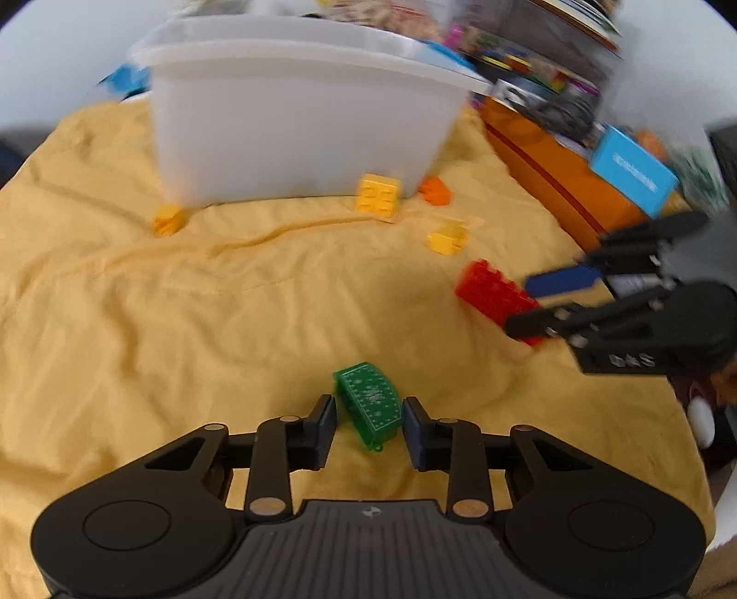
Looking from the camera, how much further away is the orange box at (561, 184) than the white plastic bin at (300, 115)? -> The depth of the orange box at (561, 184) exceeds that of the white plastic bin at (300, 115) by 154 mm.
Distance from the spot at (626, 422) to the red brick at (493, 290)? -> Straight-line distance, the red brick at (493, 290) to the spot at (626, 422): 150 mm.
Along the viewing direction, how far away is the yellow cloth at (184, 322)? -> The image puts the yellow cloth at (184, 322) at a depth of 170 mm.
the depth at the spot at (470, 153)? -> The image puts the spot at (470, 153) at a depth of 408 mm.
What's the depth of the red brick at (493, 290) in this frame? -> The image puts the red brick at (493, 290) at a depth of 217 mm.
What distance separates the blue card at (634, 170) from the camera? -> The z-distance from the camera to the blue card at (634, 170) is 261 mm.
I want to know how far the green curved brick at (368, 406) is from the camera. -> The green curved brick at (368, 406) appears at a camera distance of 151 mm.
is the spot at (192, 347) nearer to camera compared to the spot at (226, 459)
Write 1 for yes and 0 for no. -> 0
